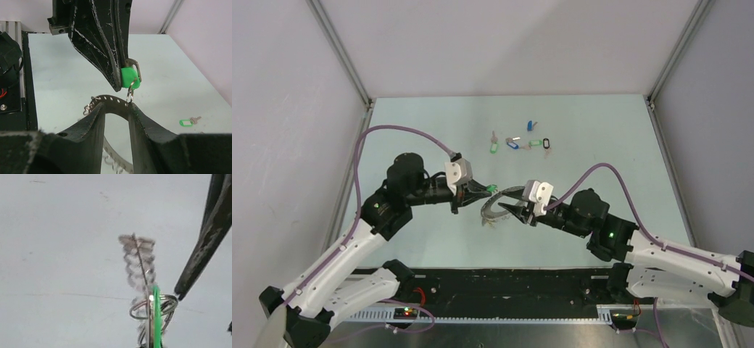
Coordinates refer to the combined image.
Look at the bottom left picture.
Which of these two is further from the camera: the spot at pixel column 59, row 326, the spot at pixel column 86, row 226?
The spot at pixel column 86, row 226.

Is the spot at pixel column 26, row 188 farther from the camera than the spot at pixel column 32, row 270, or is it the other way around?
The spot at pixel column 26, row 188.

For the spot at pixel column 127, row 307 and the spot at pixel column 202, row 212, which is farther from the camera?
The spot at pixel column 202, row 212.

